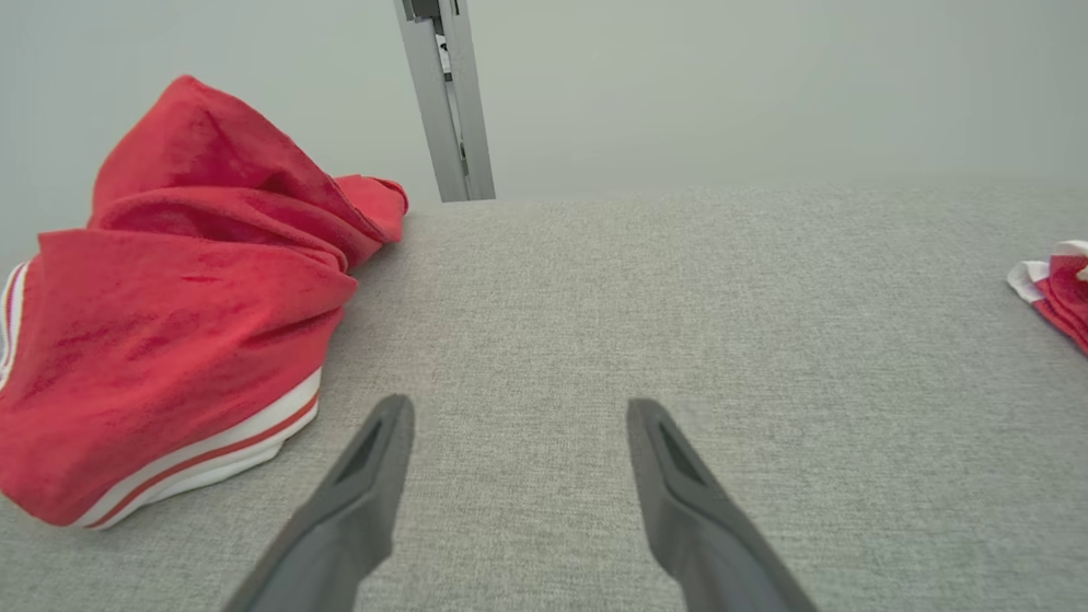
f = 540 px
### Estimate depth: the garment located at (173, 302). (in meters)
The distance between the lens and the garment located at (173, 302) is 0.199 m.

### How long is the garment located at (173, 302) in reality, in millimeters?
The physical length of the garment located at (173, 302) comes to roughly 172 mm.

